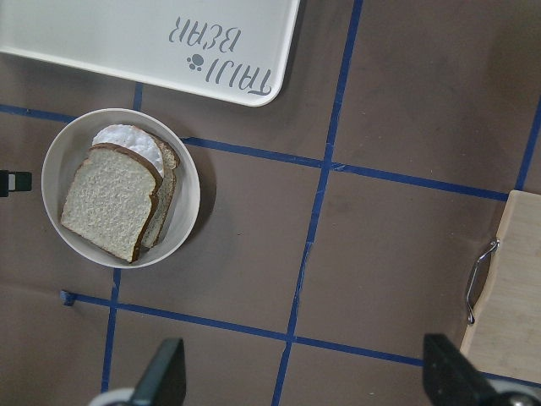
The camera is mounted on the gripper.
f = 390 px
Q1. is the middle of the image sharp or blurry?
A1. fairly sharp

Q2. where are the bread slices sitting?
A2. in the round white dish

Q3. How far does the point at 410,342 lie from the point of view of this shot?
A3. I'd say 52.3 cm.

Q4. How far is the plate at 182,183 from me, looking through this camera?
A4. Around 50.0 cm.

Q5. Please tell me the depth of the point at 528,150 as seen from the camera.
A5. 47.1 cm.

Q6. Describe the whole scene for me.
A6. A brown surface is marked into a grid with blue tape, seen from above. A round white dish on the left holds bread slices with a round white item between them, and a white tray with printed lettering sits at the top left. A light wooden board with a metal handle is at the right edge, and dark gripper parts show along the bottom.

